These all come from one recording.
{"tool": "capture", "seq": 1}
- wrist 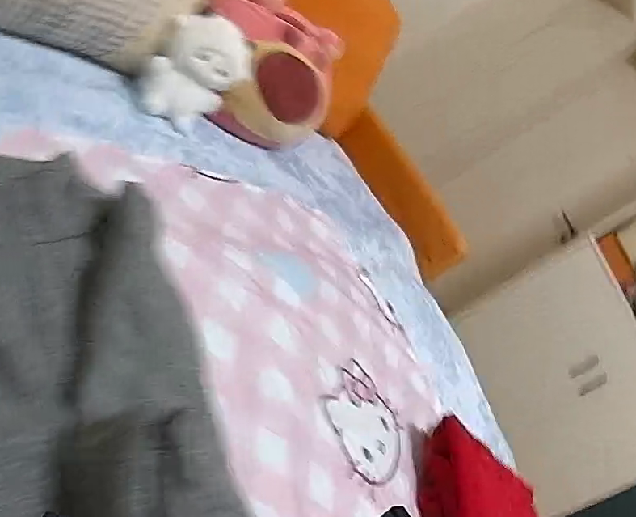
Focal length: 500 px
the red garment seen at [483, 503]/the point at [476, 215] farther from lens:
point at [476, 215]
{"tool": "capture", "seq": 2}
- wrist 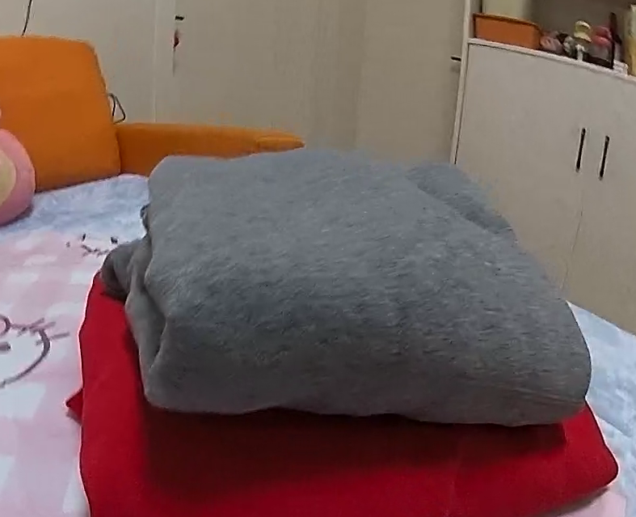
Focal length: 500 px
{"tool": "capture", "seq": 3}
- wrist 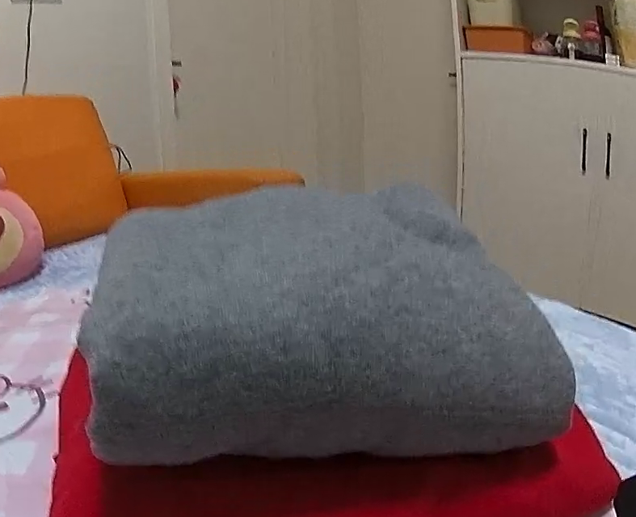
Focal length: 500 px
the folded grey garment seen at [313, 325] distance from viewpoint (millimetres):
171
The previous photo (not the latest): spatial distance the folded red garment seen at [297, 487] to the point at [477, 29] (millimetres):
1715
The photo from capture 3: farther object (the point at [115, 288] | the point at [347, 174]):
point at [347, 174]
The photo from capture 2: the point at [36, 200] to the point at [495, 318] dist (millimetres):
930
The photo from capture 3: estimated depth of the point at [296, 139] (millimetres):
2279
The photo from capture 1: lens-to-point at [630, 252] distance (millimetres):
1762
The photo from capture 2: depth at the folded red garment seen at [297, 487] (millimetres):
186
